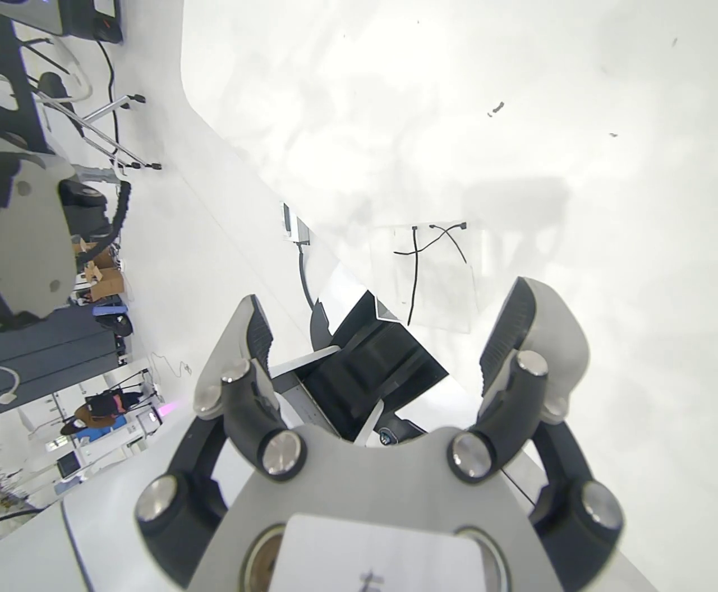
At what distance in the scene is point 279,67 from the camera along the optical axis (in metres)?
0.296

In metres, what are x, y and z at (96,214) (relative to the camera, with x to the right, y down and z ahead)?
(-0.145, -0.032, 0.128)

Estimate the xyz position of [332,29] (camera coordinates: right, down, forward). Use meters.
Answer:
(-0.048, -0.246, 0.248)

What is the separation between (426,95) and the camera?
0.709 feet

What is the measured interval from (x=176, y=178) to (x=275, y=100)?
2.269 m

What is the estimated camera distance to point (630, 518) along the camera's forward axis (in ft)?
0.680

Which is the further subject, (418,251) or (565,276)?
(418,251)

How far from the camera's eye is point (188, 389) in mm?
2916

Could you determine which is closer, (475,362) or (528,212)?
(528,212)

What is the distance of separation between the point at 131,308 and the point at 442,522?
502.2cm

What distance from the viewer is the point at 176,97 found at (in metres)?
1.688

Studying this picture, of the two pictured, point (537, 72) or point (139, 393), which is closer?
point (537, 72)

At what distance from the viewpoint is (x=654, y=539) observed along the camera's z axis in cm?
20.0

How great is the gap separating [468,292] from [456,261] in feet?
0.103

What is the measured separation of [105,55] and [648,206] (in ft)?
12.151

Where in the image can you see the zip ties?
[417, 264]

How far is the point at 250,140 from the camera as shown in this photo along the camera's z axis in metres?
0.353

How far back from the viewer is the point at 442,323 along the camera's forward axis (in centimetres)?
26.0
